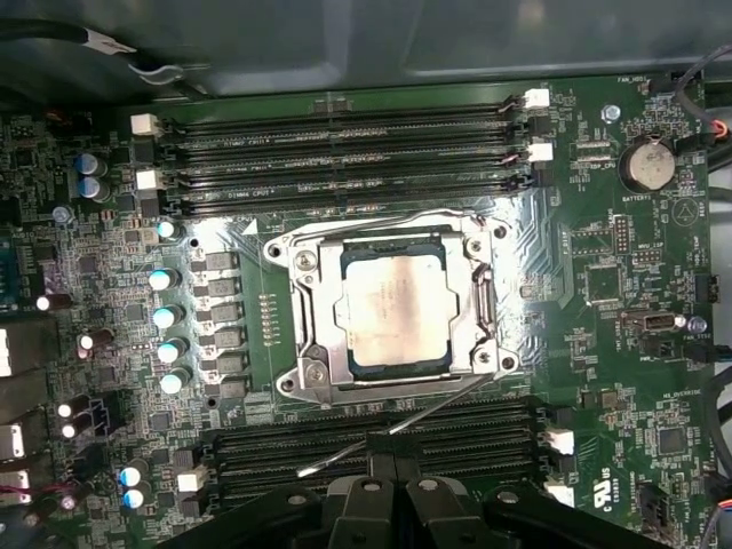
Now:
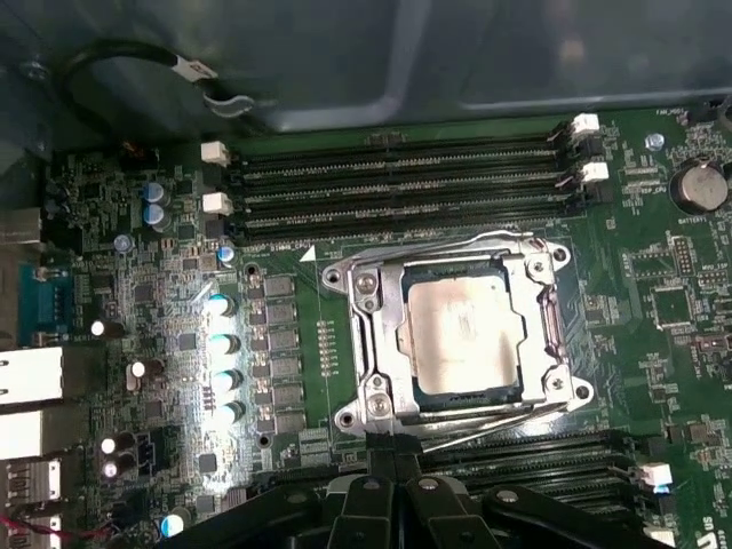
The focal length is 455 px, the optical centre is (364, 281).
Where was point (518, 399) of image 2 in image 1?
[447, 370]
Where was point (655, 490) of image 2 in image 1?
[560, 451]
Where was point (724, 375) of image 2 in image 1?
[642, 348]
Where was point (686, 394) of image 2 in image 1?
[605, 364]
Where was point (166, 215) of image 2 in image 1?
[103, 187]
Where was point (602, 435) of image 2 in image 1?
[521, 401]
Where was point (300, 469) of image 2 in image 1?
[245, 427]
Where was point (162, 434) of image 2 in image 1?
[117, 396]
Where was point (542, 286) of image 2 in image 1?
[478, 264]
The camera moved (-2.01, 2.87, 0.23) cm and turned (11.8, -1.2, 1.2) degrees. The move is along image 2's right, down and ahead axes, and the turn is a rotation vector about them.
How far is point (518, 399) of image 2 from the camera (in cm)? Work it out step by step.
Same point in image 1: (447, 370)
Lens distortion: small
With the camera's turn undone = (447, 370) rotated by (-11.8, 1.2, -1.2) degrees = (466, 471)
Disparity in y = 471 − 399 = 72 px
Pixels from centre = 471 − 281 = 190 px
Depth = (focal length × move down − pixels from centre × move ahead) ÷ disparity = (455 × 2.87 − 190 × 0.23) ÷ 72 = (1305.85 − 43.7) ÷ 72 = 1262.15 ÷ 72 = 17.5 cm
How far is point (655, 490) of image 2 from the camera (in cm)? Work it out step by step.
Same point in image 1: (560, 451)
Lens distortion: small
With the camera's turn undone = (560, 451) rotated by (-11.8, 1.2, -1.2) degrees = (598, 566)
Disparity in y = 566 − 490 = 76 px
Pixels from centre = 566 − 281 = 285 px
Depth = (focal length × move down − pixels from centre × move ahead) ÷ disparity = (455 × 2.87 − 285 × 0.23) ÷ 76 = (1305.85 − 65.55) ÷ 76 = 1240.3 ÷ 76 = 16.3 cm
